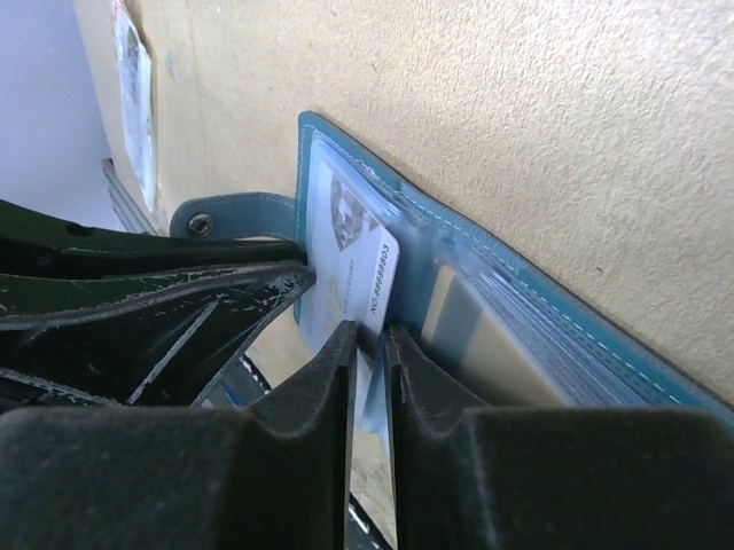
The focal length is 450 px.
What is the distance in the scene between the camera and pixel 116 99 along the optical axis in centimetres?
44.4

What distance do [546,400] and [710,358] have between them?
33 millimetres

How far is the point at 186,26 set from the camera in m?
0.235

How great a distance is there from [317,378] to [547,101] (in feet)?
0.241

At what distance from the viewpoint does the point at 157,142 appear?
0.356 meters

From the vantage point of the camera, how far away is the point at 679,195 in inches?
2.97

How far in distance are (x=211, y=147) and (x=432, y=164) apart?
0.182 metres

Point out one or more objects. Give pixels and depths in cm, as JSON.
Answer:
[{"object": "silver-grey card", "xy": [350, 253], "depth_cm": 14.5}, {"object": "gold card", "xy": [487, 337], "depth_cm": 11.0}]

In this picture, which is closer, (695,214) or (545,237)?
(695,214)

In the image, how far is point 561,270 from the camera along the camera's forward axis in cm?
9.8

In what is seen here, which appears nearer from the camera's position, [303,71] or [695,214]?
[695,214]

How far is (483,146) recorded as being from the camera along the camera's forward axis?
105mm

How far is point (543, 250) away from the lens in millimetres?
100

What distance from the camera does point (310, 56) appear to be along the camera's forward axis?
152 millimetres

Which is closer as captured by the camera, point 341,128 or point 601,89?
point 601,89

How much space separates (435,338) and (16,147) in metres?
0.643

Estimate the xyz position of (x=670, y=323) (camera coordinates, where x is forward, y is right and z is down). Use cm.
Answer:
(8.2, 5.5, 0.8)

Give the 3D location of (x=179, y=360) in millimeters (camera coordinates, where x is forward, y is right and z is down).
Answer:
(165, -72, 29)
